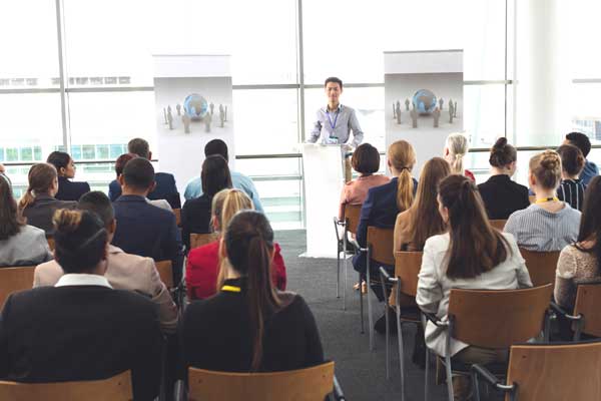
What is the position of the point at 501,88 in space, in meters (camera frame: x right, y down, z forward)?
(2.83, -1.57, 10.66)

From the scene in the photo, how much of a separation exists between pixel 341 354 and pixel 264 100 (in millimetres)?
5825

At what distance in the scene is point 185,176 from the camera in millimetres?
8484

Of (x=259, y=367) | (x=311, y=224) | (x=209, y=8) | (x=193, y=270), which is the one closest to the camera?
(x=259, y=367)

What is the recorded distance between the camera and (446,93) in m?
8.53

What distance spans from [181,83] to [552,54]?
4.87 metres

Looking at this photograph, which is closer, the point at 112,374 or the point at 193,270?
the point at 112,374

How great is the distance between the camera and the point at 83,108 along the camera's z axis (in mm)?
10164

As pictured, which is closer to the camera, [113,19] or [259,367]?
[259,367]

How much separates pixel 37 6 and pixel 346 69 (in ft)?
13.6

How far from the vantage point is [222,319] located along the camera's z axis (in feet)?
8.53

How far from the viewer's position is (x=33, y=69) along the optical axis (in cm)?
1001

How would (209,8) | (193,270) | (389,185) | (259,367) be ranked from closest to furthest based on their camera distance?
(259,367) → (193,270) → (389,185) → (209,8)

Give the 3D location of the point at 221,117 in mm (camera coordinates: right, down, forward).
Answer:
(-889, -935, 8555)

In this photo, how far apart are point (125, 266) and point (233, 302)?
2.91 ft

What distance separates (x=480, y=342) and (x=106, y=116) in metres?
7.90

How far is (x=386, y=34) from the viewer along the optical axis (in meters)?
10.3

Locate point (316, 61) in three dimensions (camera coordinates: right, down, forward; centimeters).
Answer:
(21, -187, 1022)

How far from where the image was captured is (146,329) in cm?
262

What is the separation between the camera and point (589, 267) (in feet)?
11.8

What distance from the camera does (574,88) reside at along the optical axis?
1072cm

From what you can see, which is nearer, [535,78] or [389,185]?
[389,185]

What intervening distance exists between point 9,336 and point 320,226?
5453 mm
